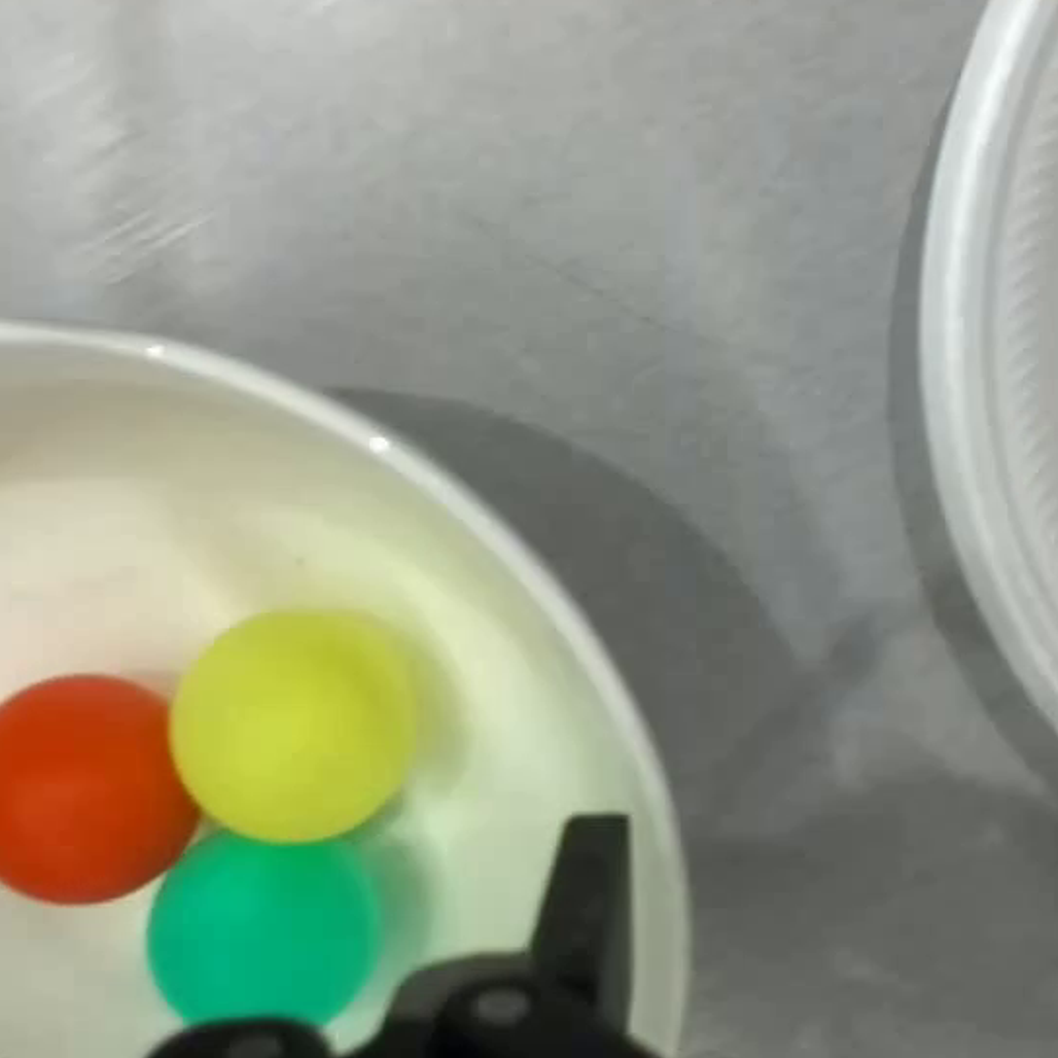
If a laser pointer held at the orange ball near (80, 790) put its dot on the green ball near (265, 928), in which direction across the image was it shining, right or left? Right
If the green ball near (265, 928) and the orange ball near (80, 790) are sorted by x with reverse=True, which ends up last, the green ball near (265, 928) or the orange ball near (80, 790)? The orange ball
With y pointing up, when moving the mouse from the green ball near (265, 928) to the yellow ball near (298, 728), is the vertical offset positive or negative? Positive
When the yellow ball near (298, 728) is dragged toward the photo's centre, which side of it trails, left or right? Left
